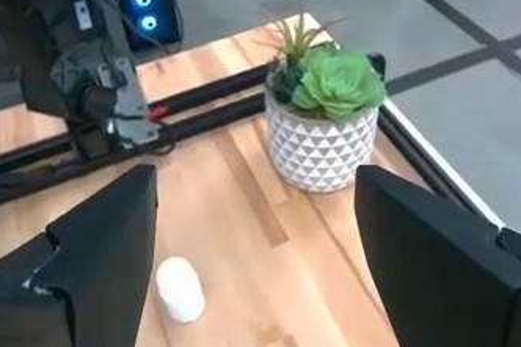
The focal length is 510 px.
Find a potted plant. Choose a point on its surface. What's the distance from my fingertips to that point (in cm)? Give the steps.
Where the fingertips would meet: pixel (269, 191), depth ≈ 10.9 cm
Potted plant: pixel (324, 82), depth ≈ 55.0 cm
Forward = object depth − fingertip depth = 55.0 − 10.9 = 44.1 cm
Right of the fingertips ≈ 10.2 cm
Down from the fingertips ≈ -4.2 cm
Straight-line distance = √(forward² + right² + down²) = √(44.1² + 10.2² + (-4.2)²) = 45.5 cm
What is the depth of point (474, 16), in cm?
223.7
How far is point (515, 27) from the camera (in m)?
2.15
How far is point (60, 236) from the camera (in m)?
0.07
